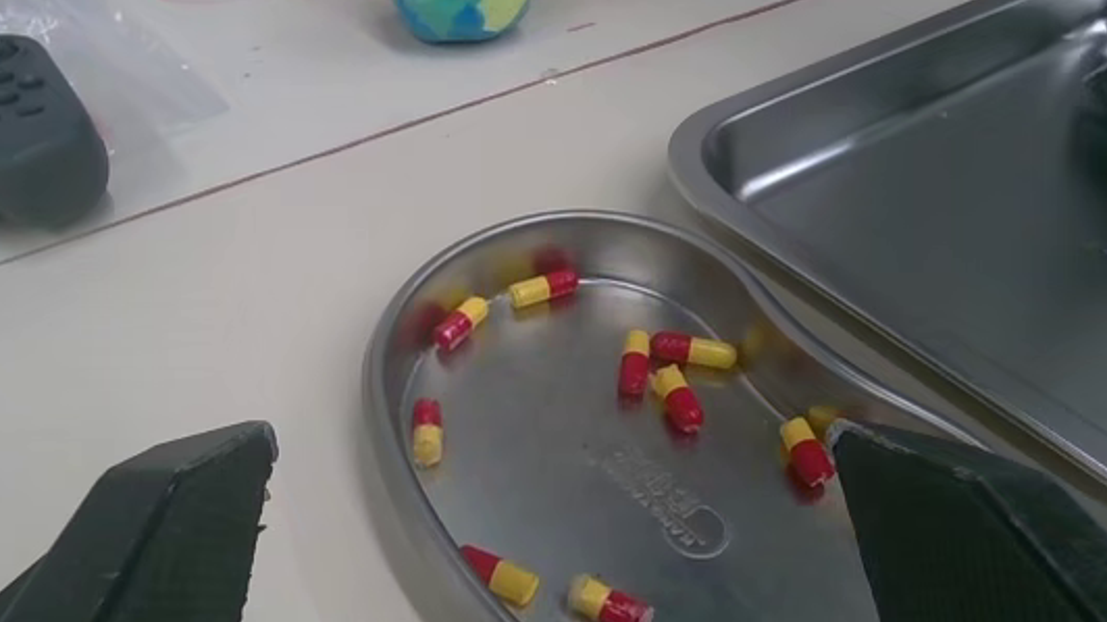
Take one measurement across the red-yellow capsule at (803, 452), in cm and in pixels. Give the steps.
Actual size ≈ 1.8 cm
Edge pixels: (784, 423), (823, 483)
Size in the image = √((823 − 784)² + (483 − 423)²) = 72 px
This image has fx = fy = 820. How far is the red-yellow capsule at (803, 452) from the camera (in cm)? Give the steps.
Distance from the camera = focal length × actual size / size in the image = 820 × 1.8 / 72 = 20.5 cm
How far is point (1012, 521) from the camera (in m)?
0.068
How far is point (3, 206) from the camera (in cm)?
26.0
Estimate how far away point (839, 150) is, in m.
0.303
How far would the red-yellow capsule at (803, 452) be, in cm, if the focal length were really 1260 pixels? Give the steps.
Distance from the camera = focal length × actual size / size in the image = 1260 × 1.8 / 72 = 31.5 cm
